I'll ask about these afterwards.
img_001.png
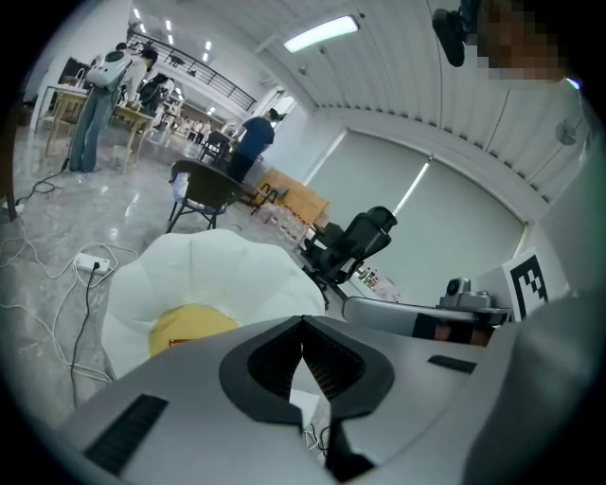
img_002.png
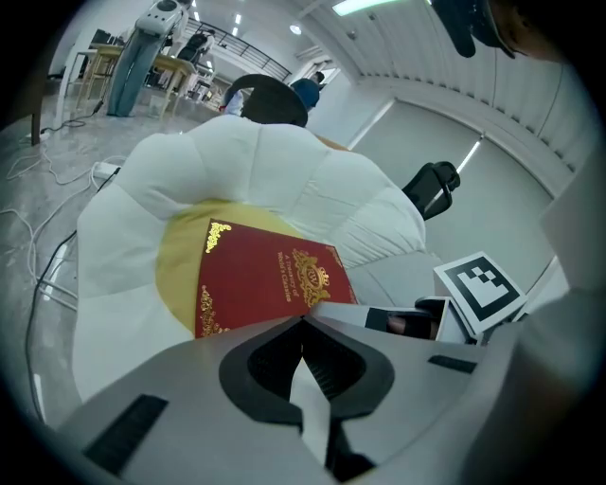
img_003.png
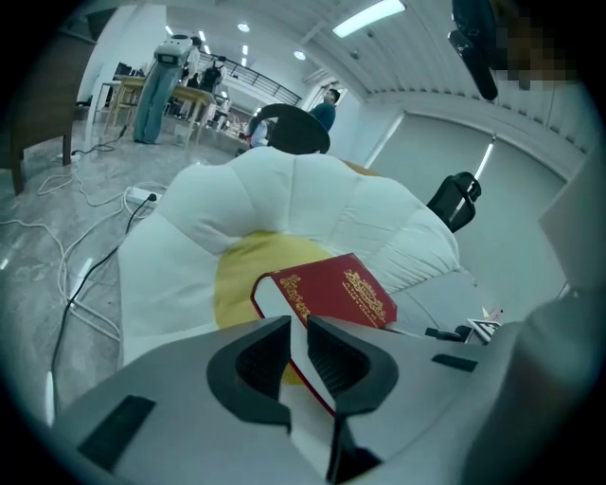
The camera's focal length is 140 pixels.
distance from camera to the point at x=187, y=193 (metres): 0.23
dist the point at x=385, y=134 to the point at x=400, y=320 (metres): 3.23
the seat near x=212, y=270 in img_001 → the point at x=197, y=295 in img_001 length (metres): 0.13
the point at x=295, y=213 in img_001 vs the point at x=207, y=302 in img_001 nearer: point at x=207, y=302 in img_001
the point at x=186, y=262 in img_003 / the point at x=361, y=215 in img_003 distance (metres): 0.46
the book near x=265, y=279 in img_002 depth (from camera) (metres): 0.19
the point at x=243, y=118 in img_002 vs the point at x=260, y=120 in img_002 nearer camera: point at x=243, y=118 in img_002
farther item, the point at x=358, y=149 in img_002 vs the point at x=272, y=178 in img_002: point at x=358, y=149 in img_002
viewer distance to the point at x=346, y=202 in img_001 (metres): 2.29
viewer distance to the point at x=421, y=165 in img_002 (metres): 1.55
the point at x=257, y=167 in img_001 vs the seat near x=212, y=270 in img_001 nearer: seat near x=212, y=270 in img_001
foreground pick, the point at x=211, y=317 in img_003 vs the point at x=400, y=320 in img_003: point at x=211, y=317 in img_003
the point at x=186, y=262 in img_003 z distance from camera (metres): 0.18
